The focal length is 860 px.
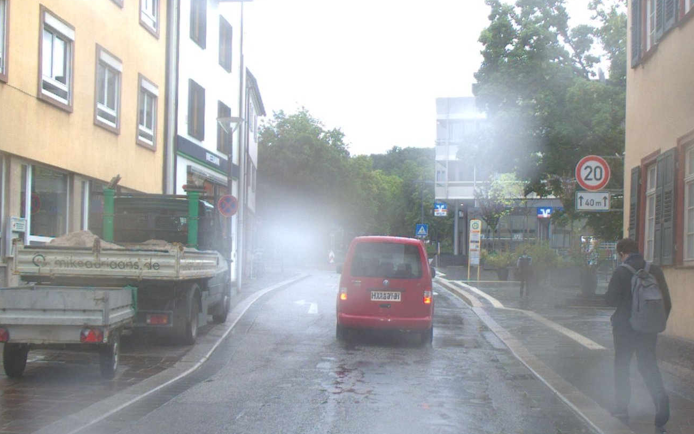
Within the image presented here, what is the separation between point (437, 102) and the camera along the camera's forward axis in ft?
254

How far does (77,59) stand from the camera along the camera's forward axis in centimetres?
2097

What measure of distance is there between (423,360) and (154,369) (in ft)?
16.3

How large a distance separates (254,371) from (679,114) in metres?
6.53

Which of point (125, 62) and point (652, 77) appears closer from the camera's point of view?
point (652, 77)

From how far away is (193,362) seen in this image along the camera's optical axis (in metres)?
11.9

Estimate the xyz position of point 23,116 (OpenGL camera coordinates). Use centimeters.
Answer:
(-666, 196, -1832)

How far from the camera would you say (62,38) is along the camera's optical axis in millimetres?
20249

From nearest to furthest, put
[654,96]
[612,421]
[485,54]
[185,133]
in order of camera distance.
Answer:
[612,421] < [654,96] < [485,54] < [185,133]

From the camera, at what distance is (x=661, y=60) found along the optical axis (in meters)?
12.3

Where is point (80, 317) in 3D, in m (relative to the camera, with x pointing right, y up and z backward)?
(-2.80, -1.01, -9.22)

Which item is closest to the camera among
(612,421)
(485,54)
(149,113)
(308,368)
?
(612,421)

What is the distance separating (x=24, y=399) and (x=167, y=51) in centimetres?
2015

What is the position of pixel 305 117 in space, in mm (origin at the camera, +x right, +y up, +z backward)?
(-3597, 8410, -77297)

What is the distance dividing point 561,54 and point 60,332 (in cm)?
1464

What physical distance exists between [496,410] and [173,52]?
2164 centimetres

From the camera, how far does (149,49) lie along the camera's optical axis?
2614cm

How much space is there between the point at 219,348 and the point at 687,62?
7859 millimetres

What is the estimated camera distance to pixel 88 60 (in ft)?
71.0

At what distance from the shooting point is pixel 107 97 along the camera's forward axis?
23.0 m

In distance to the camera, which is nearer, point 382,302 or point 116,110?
point 382,302

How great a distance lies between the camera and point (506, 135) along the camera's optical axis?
2079 cm

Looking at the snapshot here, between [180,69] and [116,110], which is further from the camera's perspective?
[180,69]
